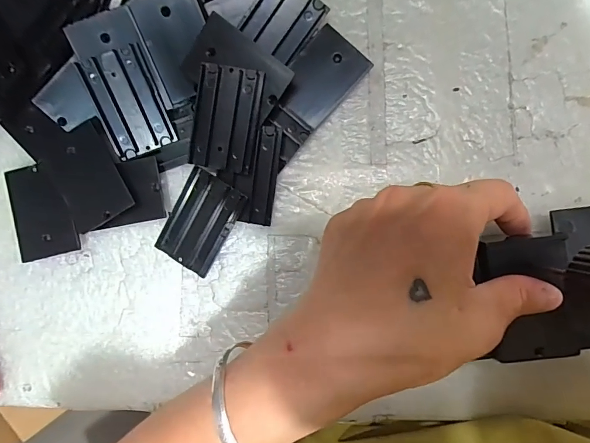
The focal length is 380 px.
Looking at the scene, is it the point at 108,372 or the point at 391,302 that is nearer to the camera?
the point at 391,302

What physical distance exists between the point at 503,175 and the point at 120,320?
9.30 inches

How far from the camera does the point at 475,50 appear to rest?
0.706 feet

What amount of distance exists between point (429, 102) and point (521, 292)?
0.113 metres

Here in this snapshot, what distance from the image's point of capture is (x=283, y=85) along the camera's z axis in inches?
7.99

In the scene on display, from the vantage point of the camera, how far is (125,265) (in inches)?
9.00

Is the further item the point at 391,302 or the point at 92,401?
the point at 92,401

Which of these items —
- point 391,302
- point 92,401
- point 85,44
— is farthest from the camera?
point 92,401

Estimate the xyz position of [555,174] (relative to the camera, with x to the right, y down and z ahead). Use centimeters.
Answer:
(14.5, -2.6, 21.2)

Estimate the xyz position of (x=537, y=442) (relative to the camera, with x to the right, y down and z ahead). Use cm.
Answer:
(12.1, 11.0, 18.9)

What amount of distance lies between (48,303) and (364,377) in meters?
0.197

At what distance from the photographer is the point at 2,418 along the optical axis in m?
0.850

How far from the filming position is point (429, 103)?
21.7cm

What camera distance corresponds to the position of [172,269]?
0.224m

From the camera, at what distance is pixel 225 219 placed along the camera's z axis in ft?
0.706

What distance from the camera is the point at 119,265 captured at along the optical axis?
0.229m

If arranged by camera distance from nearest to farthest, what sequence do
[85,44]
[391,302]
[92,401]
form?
[391,302], [85,44], [92,401]

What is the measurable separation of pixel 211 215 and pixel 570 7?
0.762ft

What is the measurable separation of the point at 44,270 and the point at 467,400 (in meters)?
0.259

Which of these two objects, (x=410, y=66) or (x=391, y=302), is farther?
(x=410, y=66)

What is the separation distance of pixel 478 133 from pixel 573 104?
0.177 feet

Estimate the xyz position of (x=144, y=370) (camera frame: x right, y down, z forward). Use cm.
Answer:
(-8.9, 8.8, 22.5)

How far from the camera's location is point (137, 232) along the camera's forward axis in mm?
227
